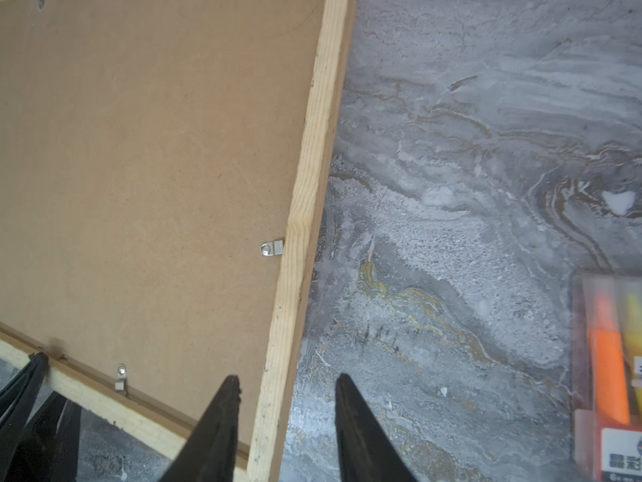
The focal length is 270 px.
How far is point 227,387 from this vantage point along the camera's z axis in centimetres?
8.1

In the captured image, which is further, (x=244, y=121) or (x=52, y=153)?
(x=52, y=153)

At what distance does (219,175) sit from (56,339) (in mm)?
192

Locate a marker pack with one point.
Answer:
[636,374]

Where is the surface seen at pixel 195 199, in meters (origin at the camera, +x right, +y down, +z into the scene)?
(-0.089, -0.027, 0.180)

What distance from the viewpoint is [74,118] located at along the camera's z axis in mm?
209

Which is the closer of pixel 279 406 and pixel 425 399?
pixel 279 406

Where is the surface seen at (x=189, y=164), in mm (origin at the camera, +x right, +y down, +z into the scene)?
(-95, -52, 182)

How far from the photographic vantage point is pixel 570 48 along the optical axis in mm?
245

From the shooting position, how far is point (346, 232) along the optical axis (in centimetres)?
24.5

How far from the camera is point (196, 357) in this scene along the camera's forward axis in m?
0.174

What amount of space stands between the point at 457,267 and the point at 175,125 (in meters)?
0.248

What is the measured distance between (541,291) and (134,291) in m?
0.317

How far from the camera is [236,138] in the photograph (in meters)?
0.176

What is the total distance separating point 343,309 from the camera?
0.797 feet

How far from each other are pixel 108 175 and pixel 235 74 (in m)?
0.128

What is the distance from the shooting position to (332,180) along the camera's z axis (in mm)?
246
